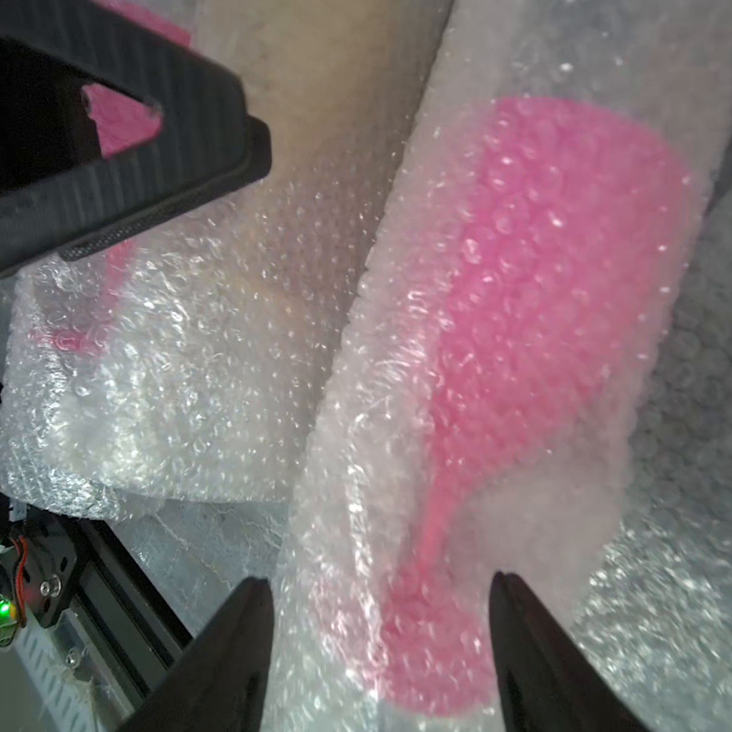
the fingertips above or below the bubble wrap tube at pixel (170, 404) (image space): below
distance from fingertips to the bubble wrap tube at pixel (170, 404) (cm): 11.8
